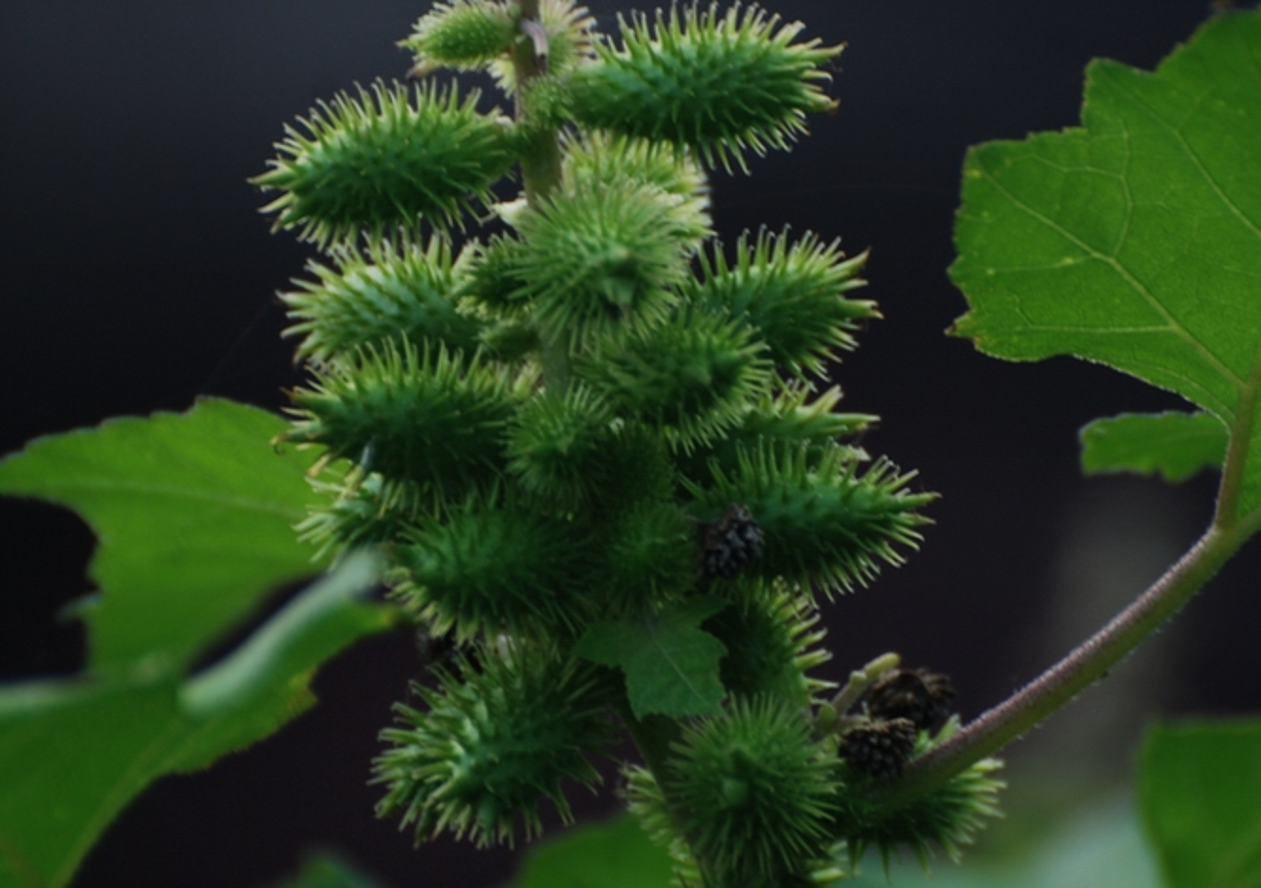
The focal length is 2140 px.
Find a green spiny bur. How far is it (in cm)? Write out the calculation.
Position in the image: (385, 163)
Edges: (255, 183), (509, 138)
Size in pixels = √((509 − 255)² + (183 − 138)²) = 258 px
True size ≈ 2.2 cm
Distance from the camera = focal length × true size ÷ size in pixels = 2140 × 2.2 ÷ 258 = 18.2 cm
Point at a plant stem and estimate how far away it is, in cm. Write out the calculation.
Position in the image: (1073, 668)
Edges: (884, 807), (1254, 528)
Size in pixels = √((1254 − 884)² + (807 − 528)²) = 463 px
True size ≈ 4.0 cm
Distance from the camera = focal length × true size ÷ size in pixels = 2140 × 4.0 ÷ 463 = 18.5 cm
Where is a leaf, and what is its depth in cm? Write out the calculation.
Position in the image: (662, 658)
Edges: (583, 636), (717, 674)
Size in pixels = √((717 − 583)² + (674 − 636)²) = 139 px
True size ≈ 1.1 cm
Distance from the camera = focal length × true size ÷ size in pixels = 2140 × 1.1 ÷ 139 = 16.9 cm
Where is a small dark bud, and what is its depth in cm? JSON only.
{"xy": [911, 696], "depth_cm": 19.0}
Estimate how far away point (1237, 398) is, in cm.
20.3
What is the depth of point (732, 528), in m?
0.176
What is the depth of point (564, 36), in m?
0.191
